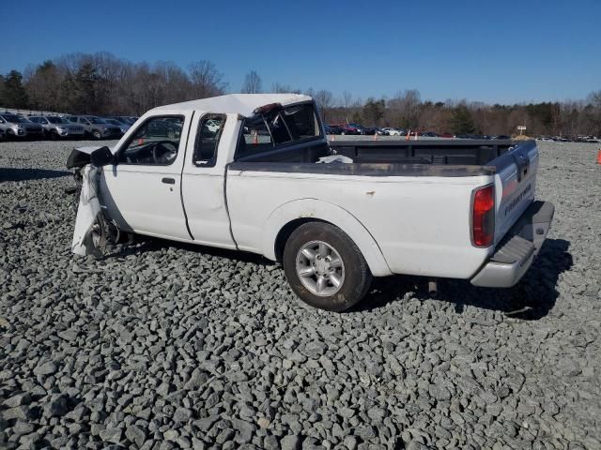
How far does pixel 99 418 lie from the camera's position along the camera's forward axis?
2.84 m

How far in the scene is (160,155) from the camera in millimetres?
5637

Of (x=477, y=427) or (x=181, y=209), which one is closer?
(x=477, y=427)

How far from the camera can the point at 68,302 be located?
4418 millimetres

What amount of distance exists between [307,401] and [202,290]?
204 centimetres

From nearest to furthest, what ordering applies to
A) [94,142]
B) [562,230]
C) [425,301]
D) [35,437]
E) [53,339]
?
[35,437] → [53,339] → [425,301] → [562,230] → [94,142]

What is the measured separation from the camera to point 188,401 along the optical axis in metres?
3.00

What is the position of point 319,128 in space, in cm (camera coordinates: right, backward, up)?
(25, -611, 126)

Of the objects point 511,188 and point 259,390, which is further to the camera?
point 511,188

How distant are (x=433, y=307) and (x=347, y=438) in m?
1.98

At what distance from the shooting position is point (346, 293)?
4.04m

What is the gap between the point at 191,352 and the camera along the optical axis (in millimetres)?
3592

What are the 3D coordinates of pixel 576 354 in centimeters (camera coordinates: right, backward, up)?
(212, -357, -100)

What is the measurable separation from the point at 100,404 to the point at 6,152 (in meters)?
21.3

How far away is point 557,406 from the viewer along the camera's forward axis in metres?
3.00

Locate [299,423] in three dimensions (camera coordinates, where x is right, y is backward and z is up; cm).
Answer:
(-1, -284, -121)

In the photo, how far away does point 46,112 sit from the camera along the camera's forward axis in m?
65.3

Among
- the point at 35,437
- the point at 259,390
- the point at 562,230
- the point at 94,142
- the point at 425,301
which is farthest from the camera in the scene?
the point at 94,142

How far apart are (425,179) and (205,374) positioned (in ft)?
7.02

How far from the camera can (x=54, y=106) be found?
71500 mm

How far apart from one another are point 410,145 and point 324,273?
259cm

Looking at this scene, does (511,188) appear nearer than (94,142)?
Yes

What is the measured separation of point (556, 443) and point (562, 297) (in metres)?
2.24
